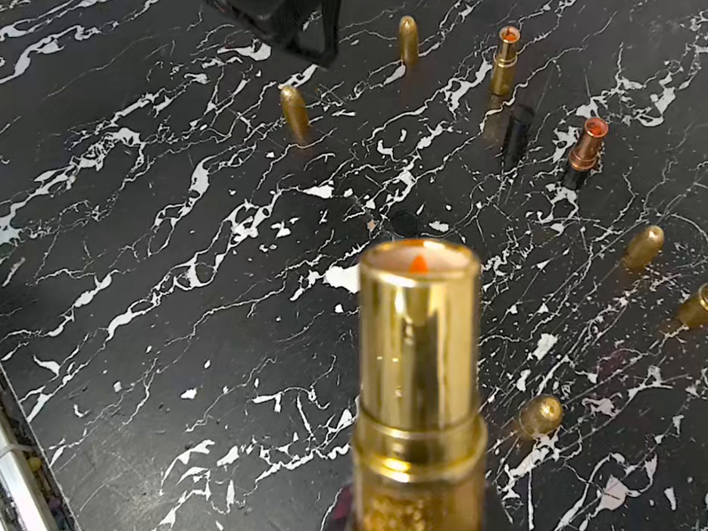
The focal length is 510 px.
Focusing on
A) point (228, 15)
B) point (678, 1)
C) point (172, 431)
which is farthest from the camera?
point (678, 1)

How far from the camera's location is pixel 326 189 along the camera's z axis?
41.5cm

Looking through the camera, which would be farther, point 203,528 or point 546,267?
point 546,267

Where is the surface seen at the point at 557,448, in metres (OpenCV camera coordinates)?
(0.132, 0.109, 0.321)

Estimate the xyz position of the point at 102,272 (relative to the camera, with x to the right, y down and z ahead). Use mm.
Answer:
(-182, 2, 411)

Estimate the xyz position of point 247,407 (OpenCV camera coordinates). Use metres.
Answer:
(-0.066, 0.085, 0.359)

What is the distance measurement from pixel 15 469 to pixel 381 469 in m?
0.378

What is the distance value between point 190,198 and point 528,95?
0.297 meters

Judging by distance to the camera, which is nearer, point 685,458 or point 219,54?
point 685,458

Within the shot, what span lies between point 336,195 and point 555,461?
0.239m

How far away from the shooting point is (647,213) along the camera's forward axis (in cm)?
37.1

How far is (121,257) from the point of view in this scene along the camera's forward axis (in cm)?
41.4

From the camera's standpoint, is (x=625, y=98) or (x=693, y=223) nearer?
(x=693, y=223)

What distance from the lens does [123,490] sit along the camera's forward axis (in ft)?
1.153

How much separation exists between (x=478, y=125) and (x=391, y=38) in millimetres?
124

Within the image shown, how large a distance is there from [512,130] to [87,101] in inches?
14.61

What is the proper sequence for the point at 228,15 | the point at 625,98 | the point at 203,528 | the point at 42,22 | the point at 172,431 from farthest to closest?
the point at 42,22, the point at 625,98, the point at 172,431, the point at 203,528, the point at 228,15

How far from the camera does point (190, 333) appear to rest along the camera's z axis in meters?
0.384

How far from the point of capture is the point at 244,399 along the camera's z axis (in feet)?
1.185

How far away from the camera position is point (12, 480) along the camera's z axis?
1.196 feet

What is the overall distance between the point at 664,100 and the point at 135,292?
0.457 metres

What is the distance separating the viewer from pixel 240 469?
0.345m

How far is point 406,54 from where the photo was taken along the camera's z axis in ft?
1.460
